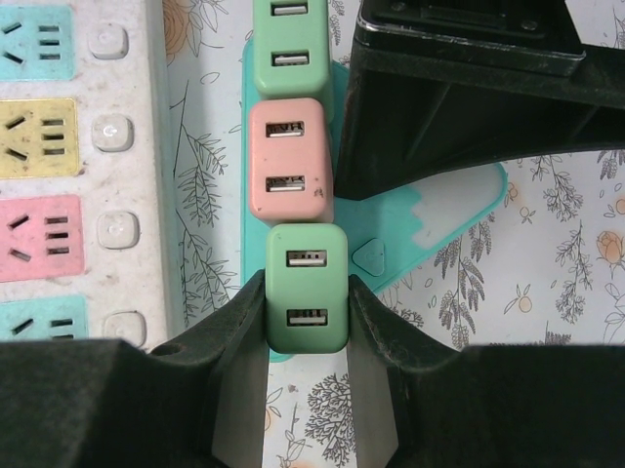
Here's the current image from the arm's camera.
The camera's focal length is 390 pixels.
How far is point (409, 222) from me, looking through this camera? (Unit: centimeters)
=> Looks like 16.3 centimeters.
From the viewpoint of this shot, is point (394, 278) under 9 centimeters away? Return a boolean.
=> false
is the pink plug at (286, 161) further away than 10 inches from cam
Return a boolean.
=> false
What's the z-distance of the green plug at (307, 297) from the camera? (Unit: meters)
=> It's roughly 0.117 meters from the lens.
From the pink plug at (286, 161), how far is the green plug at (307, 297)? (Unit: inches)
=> Best guess: 1.7 inches.
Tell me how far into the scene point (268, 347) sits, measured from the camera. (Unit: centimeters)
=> 7.8 centimeters.
